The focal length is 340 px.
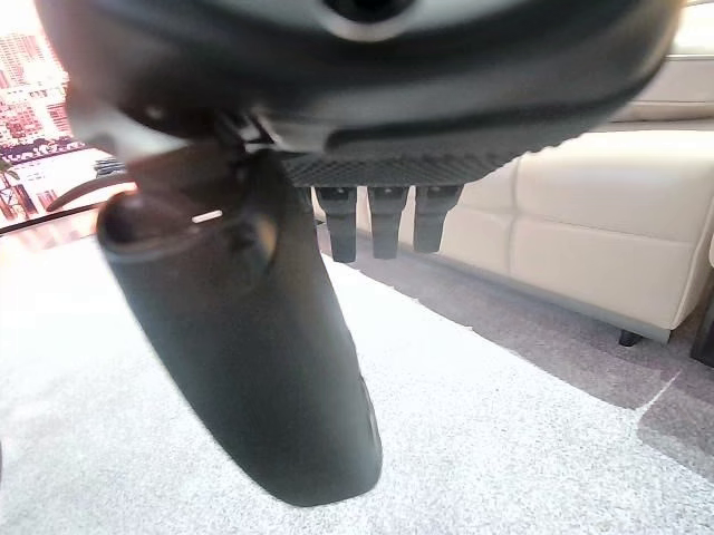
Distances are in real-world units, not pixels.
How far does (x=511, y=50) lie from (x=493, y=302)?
83.0 cm

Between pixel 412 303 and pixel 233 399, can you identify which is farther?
pixel 412 303

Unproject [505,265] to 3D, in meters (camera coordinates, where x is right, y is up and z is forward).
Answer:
(0.288, 0.027, 0.639)

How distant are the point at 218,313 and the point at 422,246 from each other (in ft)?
0.34

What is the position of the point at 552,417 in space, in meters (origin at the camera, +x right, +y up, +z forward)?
(0.299, -0.207, 0.505)

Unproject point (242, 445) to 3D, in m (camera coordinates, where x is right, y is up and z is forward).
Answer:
(-0.023, -0.034, 0.069)

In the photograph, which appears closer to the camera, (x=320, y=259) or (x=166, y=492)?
(x=320, y=259)

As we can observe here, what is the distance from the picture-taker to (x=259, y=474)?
7.3 centimetres

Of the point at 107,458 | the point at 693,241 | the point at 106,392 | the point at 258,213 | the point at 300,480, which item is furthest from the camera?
the point at 106,392

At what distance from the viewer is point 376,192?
0.366 ft

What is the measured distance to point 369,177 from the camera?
0.08m

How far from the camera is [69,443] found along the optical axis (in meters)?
0.64

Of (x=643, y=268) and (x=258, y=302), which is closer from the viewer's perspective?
(x=258, y=302)

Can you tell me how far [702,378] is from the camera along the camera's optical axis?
507 millimetres

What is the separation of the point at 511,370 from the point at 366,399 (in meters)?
0.60

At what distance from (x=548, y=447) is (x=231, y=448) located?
0.53m

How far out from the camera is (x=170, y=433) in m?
0.62

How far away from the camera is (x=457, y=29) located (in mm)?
43

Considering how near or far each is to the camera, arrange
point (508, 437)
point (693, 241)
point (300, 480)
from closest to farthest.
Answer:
point (300, 480)
point (693, 241)
point (508, 437)

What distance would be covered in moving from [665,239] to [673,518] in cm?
31.9

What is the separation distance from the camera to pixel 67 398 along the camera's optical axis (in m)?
0.77

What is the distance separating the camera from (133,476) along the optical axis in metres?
0.56

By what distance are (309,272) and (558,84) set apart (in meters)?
0.05
